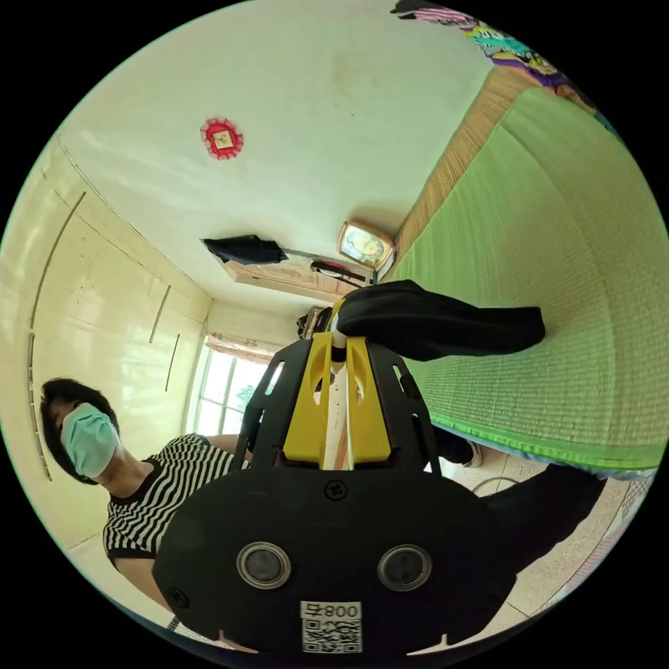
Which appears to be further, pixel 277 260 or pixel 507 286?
pixel 277 260

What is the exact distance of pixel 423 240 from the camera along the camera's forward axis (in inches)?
35.76

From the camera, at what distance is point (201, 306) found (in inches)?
134.07

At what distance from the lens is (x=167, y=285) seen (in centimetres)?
236.0

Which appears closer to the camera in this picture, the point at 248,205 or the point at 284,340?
the point at 248,205

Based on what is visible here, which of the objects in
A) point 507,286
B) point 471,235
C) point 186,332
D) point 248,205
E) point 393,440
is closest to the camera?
point 393,440

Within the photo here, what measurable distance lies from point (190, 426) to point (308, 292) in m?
4.117

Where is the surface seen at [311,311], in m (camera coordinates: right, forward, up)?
(-0.445, 3.191, 0.483)

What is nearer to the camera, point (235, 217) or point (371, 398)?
point (371, 398)

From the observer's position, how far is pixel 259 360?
3.749m

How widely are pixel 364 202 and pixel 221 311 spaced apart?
371.1cm

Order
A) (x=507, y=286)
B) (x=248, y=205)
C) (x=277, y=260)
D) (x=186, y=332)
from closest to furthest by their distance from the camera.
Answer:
(x=507, y=286), (x=248, y=205), (x=277, y=260), (x=186, y=332)

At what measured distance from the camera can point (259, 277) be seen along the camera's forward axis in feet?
8.919

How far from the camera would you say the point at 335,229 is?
1.449 metres

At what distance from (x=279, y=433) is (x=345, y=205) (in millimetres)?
1476

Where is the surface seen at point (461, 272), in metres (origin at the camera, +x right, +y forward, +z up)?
(0.435, 0.585, 0.240)

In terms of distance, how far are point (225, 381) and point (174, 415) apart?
1390 millimetres

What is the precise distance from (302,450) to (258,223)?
6.379ft

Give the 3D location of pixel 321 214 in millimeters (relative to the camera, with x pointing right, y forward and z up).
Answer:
(-125, 1312, 952)

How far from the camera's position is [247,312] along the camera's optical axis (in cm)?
390.2

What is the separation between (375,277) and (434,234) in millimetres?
933

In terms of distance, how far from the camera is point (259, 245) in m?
1.739

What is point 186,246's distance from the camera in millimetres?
1913
